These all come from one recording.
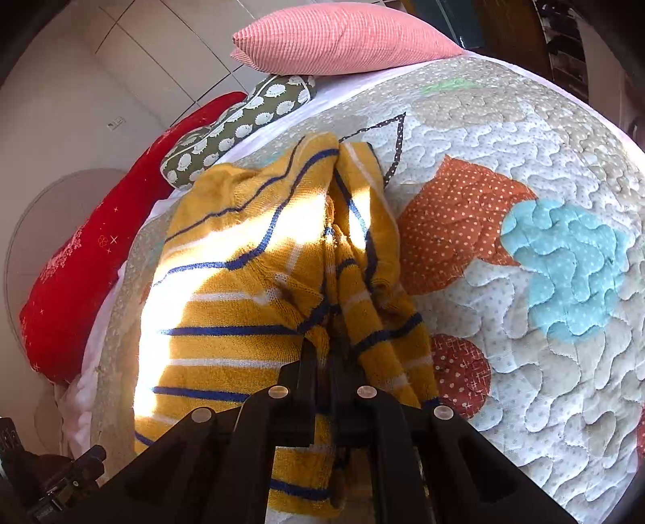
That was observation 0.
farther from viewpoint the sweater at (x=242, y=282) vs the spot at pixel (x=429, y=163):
spot at pixel (x=429, y=163)
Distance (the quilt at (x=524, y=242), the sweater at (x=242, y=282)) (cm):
15.7
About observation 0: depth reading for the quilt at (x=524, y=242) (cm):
10.1
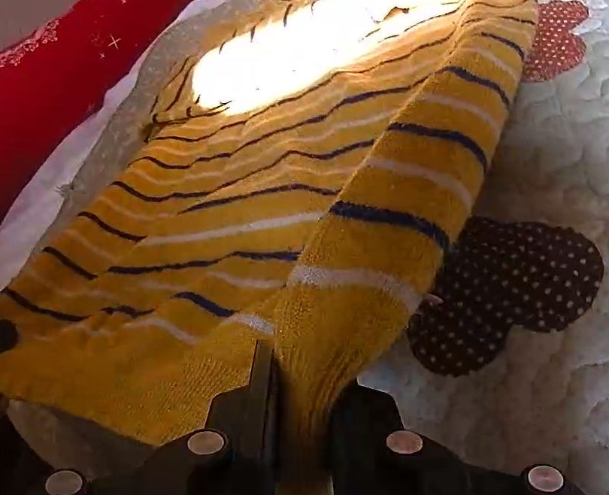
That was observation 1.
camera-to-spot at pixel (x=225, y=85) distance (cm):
43.2
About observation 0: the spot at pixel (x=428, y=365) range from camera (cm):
10.0
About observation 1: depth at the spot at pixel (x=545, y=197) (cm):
17.6
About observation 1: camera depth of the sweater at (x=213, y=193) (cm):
30.9
